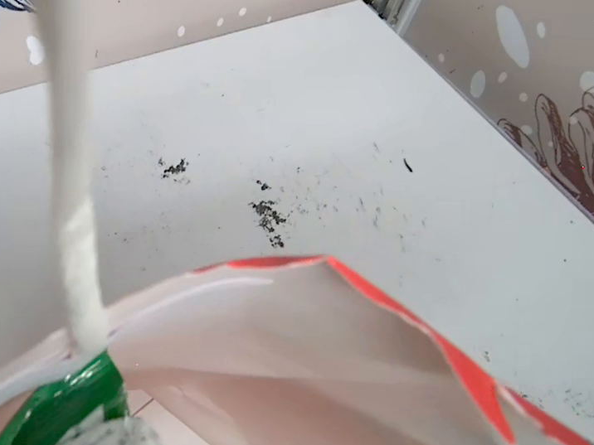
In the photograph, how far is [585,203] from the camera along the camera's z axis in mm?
682

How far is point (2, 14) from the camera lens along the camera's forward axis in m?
0.447

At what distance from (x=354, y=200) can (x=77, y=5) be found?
298 millimetres

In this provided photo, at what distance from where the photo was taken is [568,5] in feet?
2.059

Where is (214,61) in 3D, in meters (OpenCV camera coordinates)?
(-0.089, -0.157, 0.585)

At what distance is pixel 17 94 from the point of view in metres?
0.481

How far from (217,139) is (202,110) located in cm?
3.7

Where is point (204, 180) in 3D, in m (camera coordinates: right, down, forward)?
(-0.084, -0.035, 0.493)

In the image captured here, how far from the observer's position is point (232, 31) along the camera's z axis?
64.9 cm

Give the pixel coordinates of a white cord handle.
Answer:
[75,229]

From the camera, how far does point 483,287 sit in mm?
520

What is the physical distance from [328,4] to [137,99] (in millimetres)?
303

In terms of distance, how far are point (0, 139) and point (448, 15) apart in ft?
1.752

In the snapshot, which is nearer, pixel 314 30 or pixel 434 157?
pixel 434 157

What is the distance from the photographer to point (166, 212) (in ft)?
1.509

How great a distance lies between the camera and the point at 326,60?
2.095ft

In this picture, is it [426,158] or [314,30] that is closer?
[426,158]
